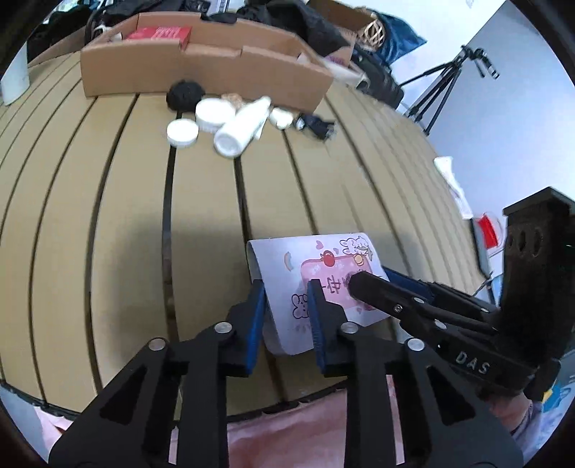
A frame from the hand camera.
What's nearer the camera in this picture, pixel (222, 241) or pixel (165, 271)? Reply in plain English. Pixel (165, 271) is nearer the lens.
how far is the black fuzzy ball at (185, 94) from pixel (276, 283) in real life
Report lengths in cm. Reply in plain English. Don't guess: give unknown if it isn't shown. My estimate is 19.6 centimetres.
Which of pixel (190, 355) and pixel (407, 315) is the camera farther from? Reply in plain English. Pixel (407, 315) is further.
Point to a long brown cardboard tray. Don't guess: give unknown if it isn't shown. (201, 72)
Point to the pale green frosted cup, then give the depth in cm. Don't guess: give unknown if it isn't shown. unknown
